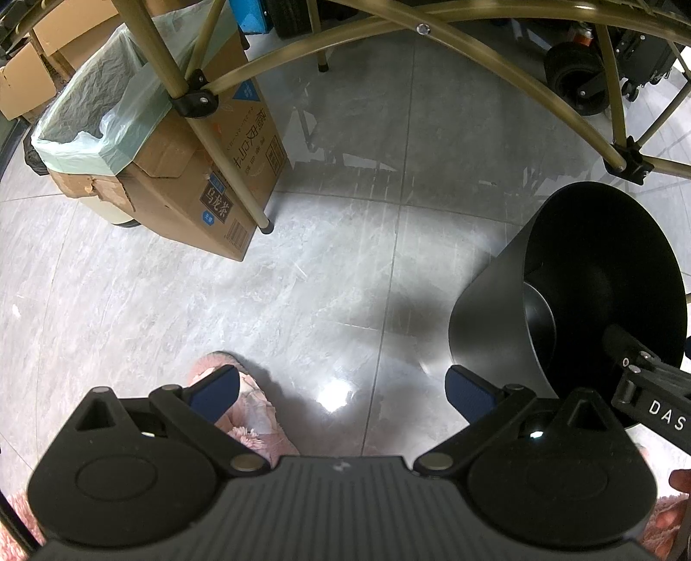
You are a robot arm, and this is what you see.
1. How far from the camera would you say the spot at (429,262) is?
The spot at (429,262) sits about 0.497 m away.
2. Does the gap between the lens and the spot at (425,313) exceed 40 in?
No
